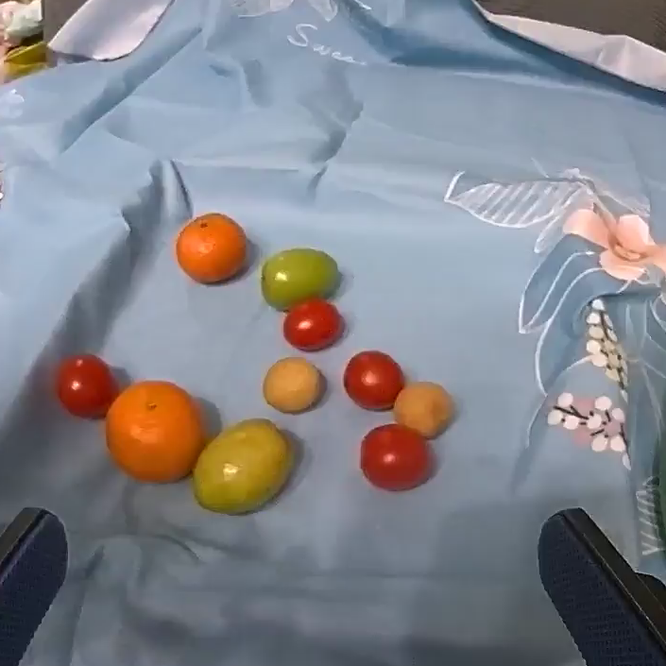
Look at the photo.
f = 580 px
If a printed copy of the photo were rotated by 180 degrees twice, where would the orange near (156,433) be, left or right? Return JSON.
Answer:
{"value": "left"}
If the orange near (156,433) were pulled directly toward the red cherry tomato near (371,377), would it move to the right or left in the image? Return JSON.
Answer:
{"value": "right"}
